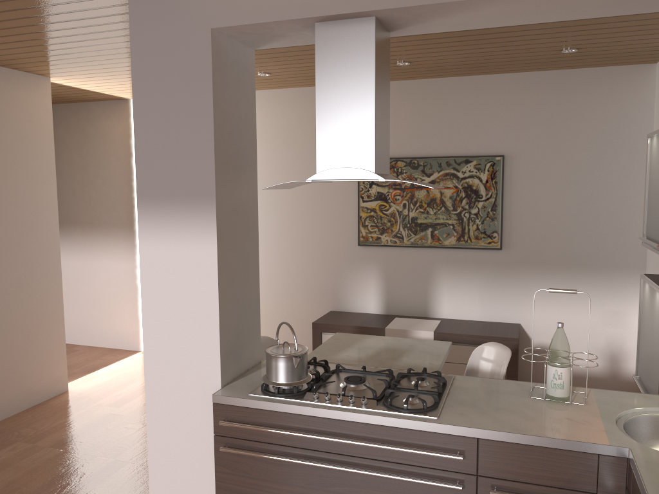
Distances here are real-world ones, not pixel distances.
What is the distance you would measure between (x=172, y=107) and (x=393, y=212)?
9.84 ft

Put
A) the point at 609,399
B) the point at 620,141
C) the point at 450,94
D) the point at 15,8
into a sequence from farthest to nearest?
the point at 450,94 → the point at 620,141 → the point at 15,8 → the point at 609,399

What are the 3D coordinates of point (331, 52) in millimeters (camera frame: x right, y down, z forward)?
(9, -771, 2259)

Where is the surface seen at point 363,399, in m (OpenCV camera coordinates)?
(0.13, 0.60, 2.26)

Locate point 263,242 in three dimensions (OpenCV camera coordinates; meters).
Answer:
(-0.65, -0.05, 5.62)

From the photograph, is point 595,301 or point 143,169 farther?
point 595,301

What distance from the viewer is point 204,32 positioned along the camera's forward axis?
92.5 inches

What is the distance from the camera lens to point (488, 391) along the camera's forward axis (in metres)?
2.44

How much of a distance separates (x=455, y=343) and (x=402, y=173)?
1556 millimetres

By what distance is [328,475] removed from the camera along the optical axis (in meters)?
2.29

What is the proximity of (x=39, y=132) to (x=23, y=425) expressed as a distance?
7.61 feet

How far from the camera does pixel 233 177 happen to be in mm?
2549

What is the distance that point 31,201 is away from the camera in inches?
182

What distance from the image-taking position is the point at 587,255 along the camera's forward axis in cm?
467

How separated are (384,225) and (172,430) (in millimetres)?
3030

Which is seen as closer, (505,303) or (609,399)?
(609,399)

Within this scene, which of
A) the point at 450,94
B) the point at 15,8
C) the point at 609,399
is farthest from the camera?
the point at 450,94

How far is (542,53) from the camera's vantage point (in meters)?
4.00

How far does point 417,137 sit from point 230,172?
2.85 metres

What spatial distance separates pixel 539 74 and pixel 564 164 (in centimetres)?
76

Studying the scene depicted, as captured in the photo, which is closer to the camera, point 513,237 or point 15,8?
point 15,8

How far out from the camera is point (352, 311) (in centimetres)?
538

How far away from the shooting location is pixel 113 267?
624 centimetres
